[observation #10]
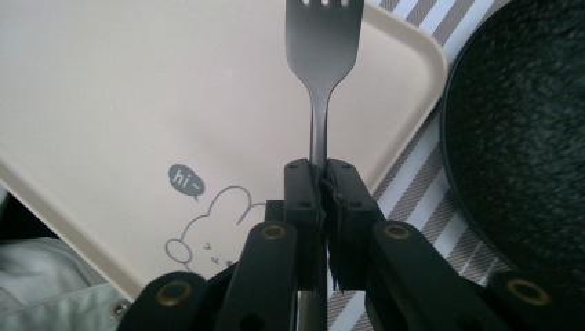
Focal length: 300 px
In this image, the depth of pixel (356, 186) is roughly 84 mm.
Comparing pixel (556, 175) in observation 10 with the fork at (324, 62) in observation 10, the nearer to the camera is the fork at (324, 62) in observation 10.
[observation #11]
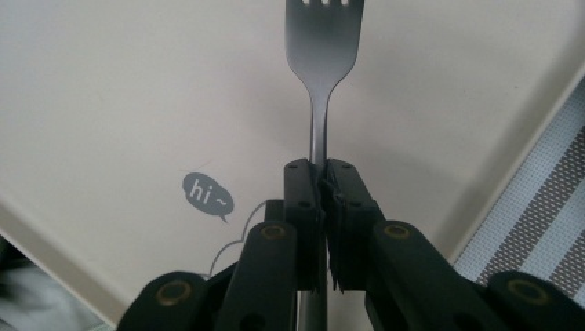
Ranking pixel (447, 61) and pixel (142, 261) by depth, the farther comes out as pixel (142, 261).
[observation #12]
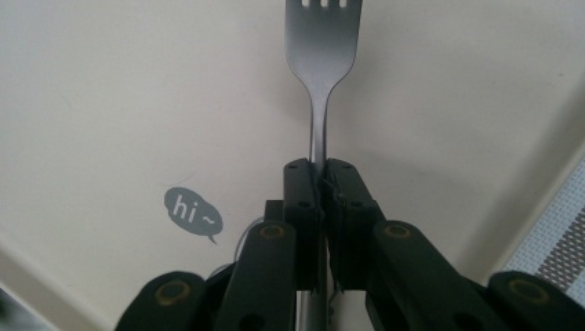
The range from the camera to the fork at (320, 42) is 89 mm.
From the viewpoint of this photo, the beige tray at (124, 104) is 148 mm away.
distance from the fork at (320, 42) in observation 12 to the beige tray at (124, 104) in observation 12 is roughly 110 mm
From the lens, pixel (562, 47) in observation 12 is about 107 mm away.
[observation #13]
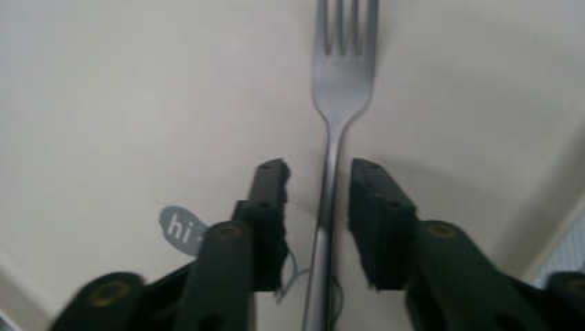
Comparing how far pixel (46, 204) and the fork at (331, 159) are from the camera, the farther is pixel (46, 204).
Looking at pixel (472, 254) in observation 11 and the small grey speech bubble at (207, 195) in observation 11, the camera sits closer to pixel (472, 254) in observation 11.
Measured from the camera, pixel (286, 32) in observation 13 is 128 mm away.
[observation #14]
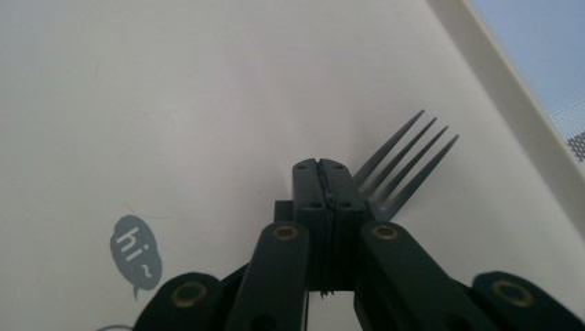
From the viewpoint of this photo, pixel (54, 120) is 138 mm away.
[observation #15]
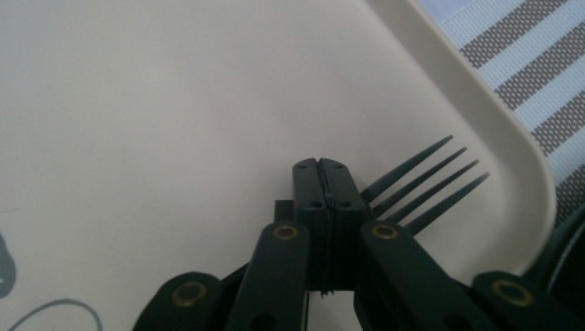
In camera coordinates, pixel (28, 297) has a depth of 104 mm.
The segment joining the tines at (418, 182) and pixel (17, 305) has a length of 151 mm.
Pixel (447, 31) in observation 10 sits 217 mm from the camera.
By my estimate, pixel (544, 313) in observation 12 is 48 mm from the camera.
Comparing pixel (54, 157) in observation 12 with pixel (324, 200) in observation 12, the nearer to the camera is pixel (324, 200) in observation 12.
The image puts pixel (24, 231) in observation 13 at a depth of 160 mm.
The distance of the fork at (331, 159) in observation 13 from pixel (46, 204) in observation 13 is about 152 mm.
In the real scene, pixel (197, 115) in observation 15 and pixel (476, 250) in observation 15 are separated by 119 mm, point to point.
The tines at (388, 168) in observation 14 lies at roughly 137 mm from the camera.
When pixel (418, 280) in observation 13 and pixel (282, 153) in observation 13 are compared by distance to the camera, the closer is pixel (418, 280) in observation 13.
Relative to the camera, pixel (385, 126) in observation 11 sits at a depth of 144 mm.
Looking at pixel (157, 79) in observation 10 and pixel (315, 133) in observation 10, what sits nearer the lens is pixel (315, 133) in observation 10.
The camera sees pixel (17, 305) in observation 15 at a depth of 103 mm.
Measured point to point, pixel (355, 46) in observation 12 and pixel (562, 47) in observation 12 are 81 mm apart.
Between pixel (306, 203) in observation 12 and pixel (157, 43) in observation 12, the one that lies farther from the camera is pixel (157, 43) in observation 12.
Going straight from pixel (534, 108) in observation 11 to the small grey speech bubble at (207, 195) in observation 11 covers 159 mm.
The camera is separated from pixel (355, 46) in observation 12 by 88 mm.
